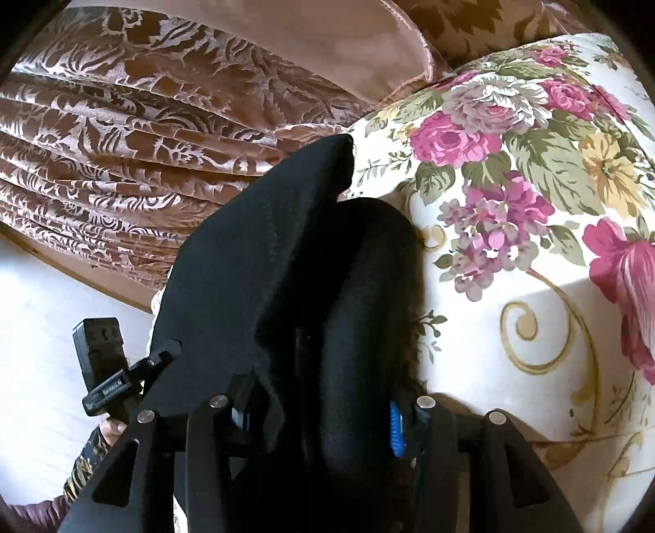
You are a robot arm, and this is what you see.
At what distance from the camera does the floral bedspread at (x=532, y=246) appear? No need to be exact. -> 3 inches.
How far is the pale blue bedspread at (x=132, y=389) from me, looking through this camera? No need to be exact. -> Pale blue bedspread not found.
